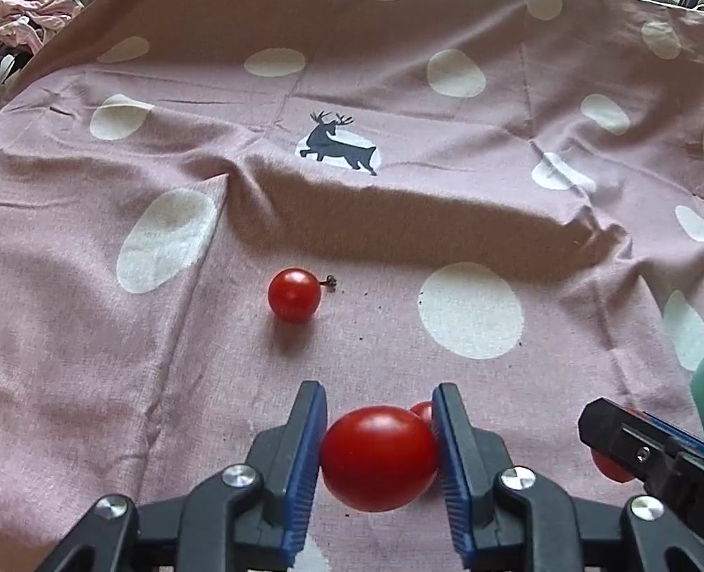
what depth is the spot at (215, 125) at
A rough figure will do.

Roughly 29cm

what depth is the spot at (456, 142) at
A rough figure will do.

Roughly 35cm

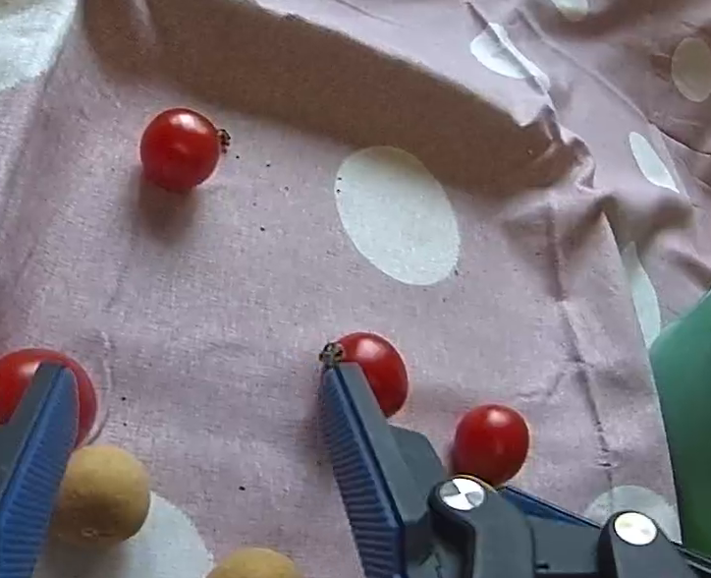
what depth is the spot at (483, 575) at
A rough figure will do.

Roughly 7cm

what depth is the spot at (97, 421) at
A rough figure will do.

Roughly 15cm

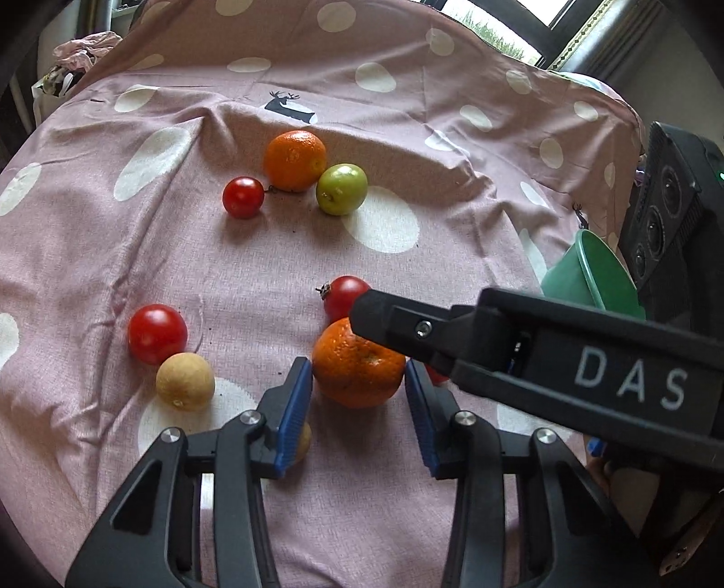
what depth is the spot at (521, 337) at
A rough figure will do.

Roughly 4cm

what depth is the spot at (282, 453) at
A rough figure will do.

Roughly 7cm

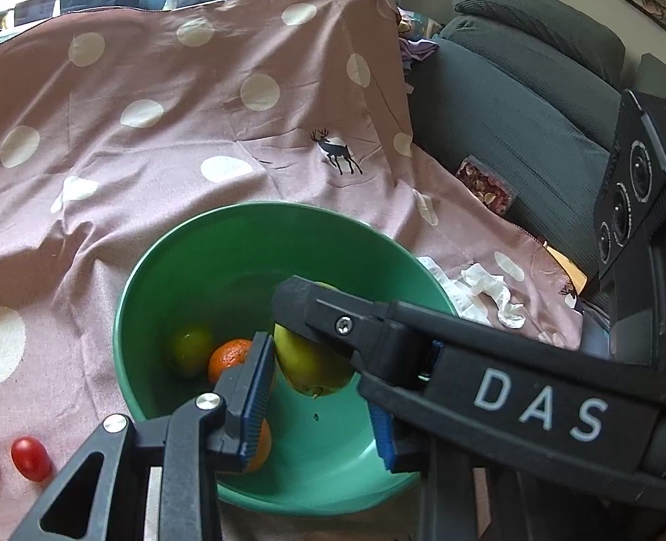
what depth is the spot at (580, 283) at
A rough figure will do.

Roughly 46cm

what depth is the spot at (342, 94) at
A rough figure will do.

Roughly 48cm

